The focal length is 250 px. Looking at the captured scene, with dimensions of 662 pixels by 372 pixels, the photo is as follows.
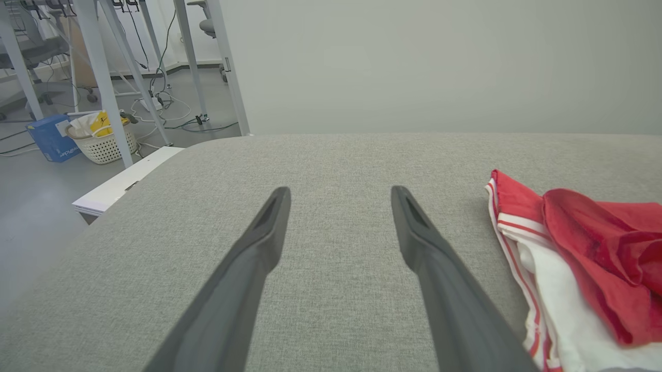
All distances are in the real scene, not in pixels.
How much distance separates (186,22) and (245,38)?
94.9 centimetres

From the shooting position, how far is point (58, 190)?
3.547ft

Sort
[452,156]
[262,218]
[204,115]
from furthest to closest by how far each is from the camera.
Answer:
[204,115] → [452,156] → [262,218]

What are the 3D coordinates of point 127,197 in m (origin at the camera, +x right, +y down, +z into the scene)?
(-0.294, 0.031, 0.355)

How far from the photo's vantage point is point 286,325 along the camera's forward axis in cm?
18.7

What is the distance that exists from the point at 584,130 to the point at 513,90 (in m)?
0.239

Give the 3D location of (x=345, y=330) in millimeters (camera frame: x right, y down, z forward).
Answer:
(10, 114, 182)

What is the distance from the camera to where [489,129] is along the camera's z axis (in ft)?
2.159

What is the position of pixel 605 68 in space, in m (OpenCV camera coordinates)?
(0.625, -0.244, 0.540)

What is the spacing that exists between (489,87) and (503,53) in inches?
3.03

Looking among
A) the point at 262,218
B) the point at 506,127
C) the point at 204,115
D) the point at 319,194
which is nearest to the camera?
the point at 262,218

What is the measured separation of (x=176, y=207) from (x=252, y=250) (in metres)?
0.290

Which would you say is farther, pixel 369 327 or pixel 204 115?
pixel 204 115

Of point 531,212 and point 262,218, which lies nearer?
point 262,218

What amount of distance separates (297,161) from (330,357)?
0.254 metres

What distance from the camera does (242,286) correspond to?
6.5cm

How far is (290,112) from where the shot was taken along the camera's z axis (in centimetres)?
70.5

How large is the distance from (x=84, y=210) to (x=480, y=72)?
1.075m

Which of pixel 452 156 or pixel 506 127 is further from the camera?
pixel 506 127

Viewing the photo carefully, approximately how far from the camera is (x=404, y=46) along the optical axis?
22.41 inches

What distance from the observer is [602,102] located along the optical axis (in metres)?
0.584

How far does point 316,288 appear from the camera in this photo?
20.8cm

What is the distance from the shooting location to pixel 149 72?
228.7cm
